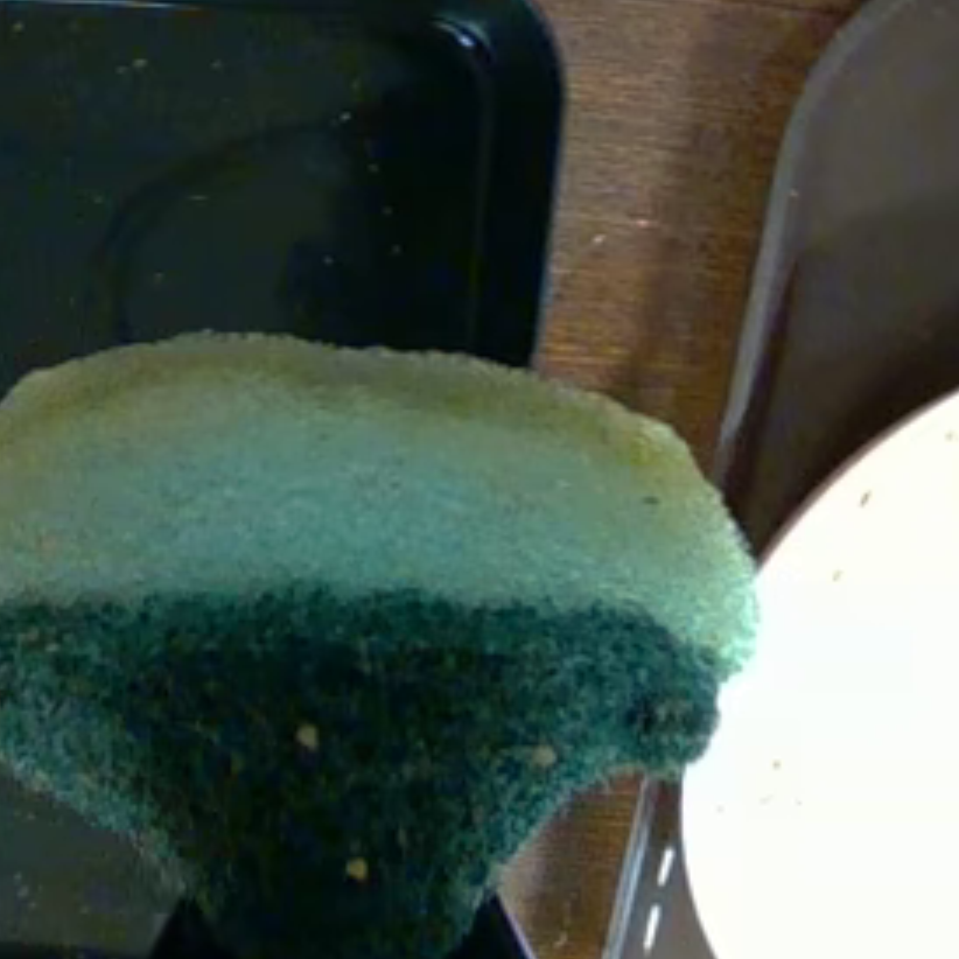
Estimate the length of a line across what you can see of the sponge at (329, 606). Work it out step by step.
True size ≈ 4.1 cm
Opposite edges: (143, 848), (510, 371)
Apparent size = √((510 − 143)² + (848 − 371)²) = 602 px
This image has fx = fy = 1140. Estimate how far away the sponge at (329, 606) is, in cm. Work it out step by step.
Distance = focal length × true size / apparent size = 1140 × 4.1 / 602 = 7.8 cm
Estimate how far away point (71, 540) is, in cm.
7.4
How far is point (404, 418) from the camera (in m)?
0.08
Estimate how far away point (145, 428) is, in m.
0.08
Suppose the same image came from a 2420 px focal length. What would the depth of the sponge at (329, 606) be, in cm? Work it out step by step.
Distance = focal length × true size / apparent size = 2420 × 4.1 / 602 = 16.5 cm
